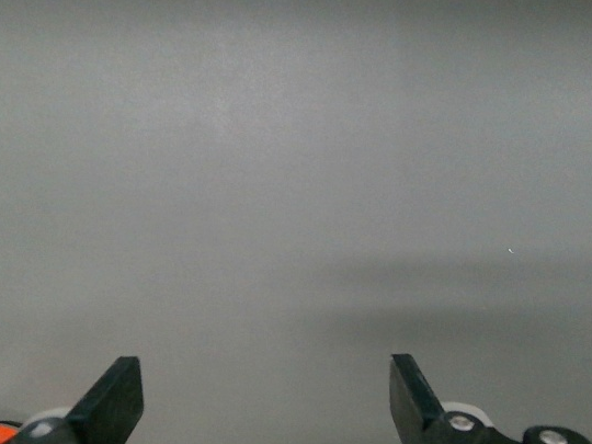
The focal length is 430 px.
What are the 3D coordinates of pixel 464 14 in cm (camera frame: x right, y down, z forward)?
(19.3, -23.7, 48.3)

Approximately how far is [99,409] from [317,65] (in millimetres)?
457

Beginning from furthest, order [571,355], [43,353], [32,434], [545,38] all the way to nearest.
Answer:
[43,353]
[571,355]
[545,38]
[32,434]

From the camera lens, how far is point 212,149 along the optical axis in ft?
1.712

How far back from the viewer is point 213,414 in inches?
22.40

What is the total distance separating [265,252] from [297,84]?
208 mm

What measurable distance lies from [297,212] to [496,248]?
24.6 cm

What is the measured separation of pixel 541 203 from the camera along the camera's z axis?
0.506 meters

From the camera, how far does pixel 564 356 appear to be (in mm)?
529

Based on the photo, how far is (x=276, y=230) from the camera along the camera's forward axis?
53.0 cm

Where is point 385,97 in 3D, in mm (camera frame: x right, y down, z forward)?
(105, -147, 501)

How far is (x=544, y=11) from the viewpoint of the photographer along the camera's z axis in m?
0.478

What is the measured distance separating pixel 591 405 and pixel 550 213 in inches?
9.97

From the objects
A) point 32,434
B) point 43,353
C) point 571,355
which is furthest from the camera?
point 43,353

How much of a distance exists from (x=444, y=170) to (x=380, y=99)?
0.114 metres

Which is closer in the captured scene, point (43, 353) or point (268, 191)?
point (268, 191)

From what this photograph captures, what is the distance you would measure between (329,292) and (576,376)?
1.076ft

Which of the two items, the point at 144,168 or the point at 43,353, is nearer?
the point at 144,168

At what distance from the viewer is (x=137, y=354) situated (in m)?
0.564

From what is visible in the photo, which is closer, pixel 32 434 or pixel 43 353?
pixel 32 434

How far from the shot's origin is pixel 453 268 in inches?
20.58

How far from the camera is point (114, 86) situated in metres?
0.519

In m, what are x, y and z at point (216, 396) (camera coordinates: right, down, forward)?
(-0.106, 0.233, 0.565)
